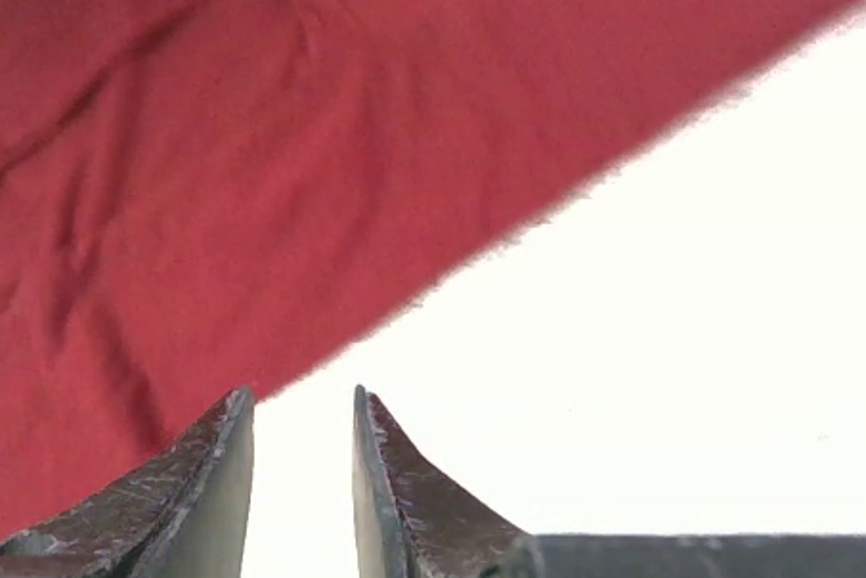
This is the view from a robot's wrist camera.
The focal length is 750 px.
1. distance from fingertips to the red cloth near (228, 100) in cm?
21.8
